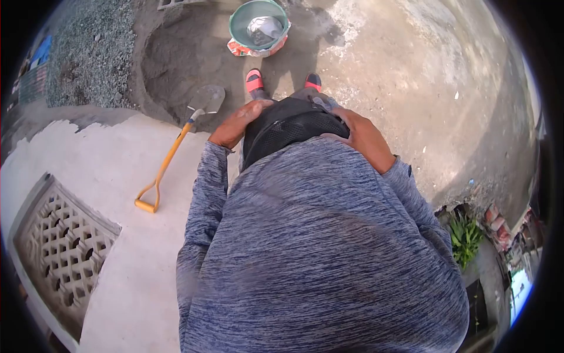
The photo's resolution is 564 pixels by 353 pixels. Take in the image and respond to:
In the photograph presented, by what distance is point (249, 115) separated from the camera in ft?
1.098

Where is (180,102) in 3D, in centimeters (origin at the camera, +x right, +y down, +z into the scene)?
(-76.7, -62.8, 123.4)

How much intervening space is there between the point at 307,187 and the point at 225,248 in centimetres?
16.0

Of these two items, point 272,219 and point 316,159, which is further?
point 316,159

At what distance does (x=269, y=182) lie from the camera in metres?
0.334

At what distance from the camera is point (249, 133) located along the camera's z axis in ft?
1.361

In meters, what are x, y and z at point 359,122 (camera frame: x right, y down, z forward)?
(0.152, -0.105, 0.291)

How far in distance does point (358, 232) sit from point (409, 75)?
146.8cm

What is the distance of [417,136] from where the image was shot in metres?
1.246

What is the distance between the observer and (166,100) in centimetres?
115.6

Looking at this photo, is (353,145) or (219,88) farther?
(219,88)

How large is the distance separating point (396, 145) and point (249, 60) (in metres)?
1.420

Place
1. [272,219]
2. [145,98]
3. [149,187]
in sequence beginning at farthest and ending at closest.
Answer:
1. [145,98]
2. [149,187]
3. [272,219]

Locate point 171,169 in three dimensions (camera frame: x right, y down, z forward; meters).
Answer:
(-0.597, -0.064, 0.927)

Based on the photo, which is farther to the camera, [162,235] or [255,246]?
[162,235]

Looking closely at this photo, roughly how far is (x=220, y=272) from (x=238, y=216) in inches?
4.09

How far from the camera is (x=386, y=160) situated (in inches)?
11.01

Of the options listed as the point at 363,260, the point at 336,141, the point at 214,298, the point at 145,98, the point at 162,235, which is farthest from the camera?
the point at 145,98

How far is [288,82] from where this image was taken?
1156mm

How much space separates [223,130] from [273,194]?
6.61 inches

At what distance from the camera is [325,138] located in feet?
1.005

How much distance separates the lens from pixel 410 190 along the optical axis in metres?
0.271

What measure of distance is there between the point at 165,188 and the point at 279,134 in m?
0.759
